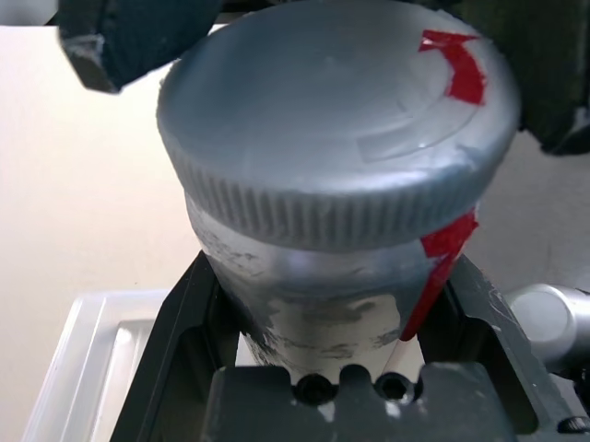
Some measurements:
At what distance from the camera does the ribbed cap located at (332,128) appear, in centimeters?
The camera is 5 centimeters from the ribbed cap located at (332,128).
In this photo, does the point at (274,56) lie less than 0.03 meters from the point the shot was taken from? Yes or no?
no
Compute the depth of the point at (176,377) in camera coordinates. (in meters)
Close to 0.07 meters.
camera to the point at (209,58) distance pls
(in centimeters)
The camera is 7 centimeters from the point at (209,58).
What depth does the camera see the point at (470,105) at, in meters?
The camera is 0.06 meters from the point at (470,105).
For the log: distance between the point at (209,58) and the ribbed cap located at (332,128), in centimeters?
That's roughly 3 centimeters.
